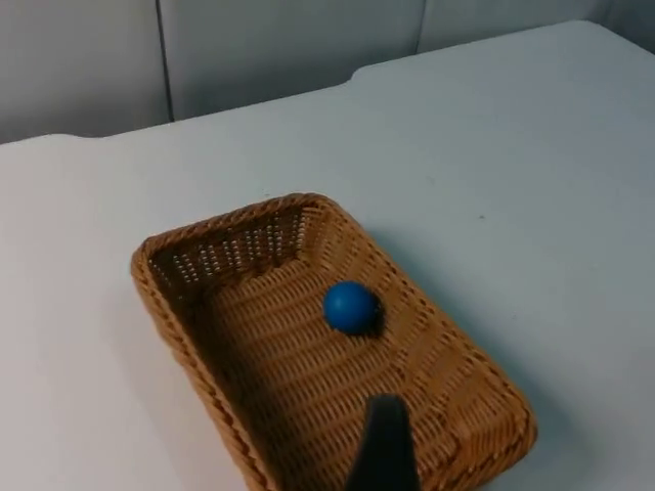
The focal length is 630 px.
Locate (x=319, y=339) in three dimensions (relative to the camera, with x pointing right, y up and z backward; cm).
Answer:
(-1.0, -7.1, -53.6)

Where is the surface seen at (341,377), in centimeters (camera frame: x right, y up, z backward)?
(0.8, -9.9, -51.0)

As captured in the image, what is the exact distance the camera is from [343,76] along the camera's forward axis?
944 millimetres

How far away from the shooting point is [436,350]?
0.492m

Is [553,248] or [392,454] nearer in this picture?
[392,454]

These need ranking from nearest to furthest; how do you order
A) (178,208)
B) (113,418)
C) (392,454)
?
(392,454) → (113,418) → (178,208)

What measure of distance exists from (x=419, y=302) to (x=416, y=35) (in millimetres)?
601

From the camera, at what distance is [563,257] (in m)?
0.653

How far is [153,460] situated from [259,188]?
1.075 ft

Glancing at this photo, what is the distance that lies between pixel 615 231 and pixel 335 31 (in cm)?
46.3

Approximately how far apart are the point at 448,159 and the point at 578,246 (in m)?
0.187

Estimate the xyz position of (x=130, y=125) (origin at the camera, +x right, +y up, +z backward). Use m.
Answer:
(-0.258, 0.169, -0.810)

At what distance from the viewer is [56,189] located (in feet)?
2.166

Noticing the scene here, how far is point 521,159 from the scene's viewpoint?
2.550 ft

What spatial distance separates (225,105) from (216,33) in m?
0.104

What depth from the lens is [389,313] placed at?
1.739 ft

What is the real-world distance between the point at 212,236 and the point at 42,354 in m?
0.166

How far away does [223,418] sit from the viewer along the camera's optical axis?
16.30 inches

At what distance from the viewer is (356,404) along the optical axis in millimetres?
493

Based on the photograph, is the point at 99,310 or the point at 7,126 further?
the point at 7,126

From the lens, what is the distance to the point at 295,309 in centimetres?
55.7

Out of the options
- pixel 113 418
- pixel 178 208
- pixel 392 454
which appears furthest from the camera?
pixel 178 208
